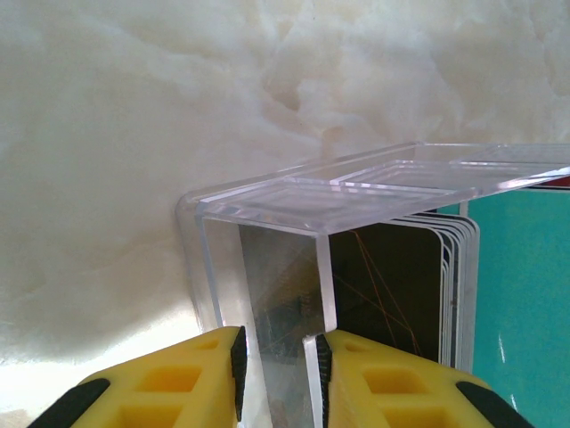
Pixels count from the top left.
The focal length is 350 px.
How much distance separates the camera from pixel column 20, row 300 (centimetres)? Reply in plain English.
Seen from the camera, pixel column 20, row 300 lies at a depth of 8.5 centimetres.

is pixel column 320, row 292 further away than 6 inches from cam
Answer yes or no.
no

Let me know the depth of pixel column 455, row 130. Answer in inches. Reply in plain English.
From the lens, pixel column 455, row 130 is about 5.7 inches away.

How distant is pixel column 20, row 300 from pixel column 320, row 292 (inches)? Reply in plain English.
The actual distance between pixel column 320, row 292 and pixel column 20, row 300 is close to 2.9 inches.

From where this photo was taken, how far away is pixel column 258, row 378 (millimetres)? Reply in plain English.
Measured from the camera, pixel column 258, row 378 is 124 millimetres away.

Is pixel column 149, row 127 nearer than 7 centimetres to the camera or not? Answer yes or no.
no

